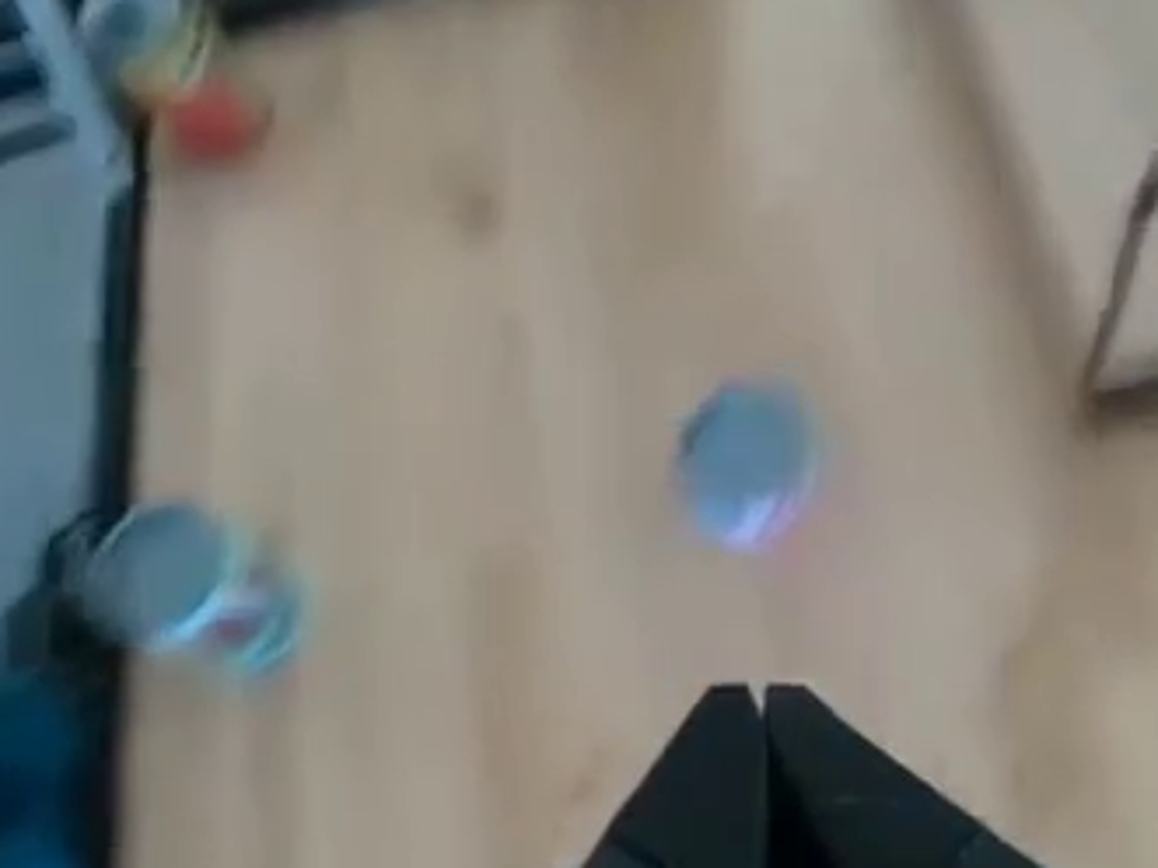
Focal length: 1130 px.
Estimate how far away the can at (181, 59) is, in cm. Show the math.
Actual span ≈ 7.3 cm
Edges: (130, 104), (220, 26)
Span in pixels = √((220 − 130)² + (104 − 26)²) = 119 px
Depth = focal length × actual span / span in pixels = 1130 × 7.3 / 119 = 69.3 cm
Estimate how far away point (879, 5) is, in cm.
65.4
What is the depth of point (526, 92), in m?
0.695
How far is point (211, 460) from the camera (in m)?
0.653
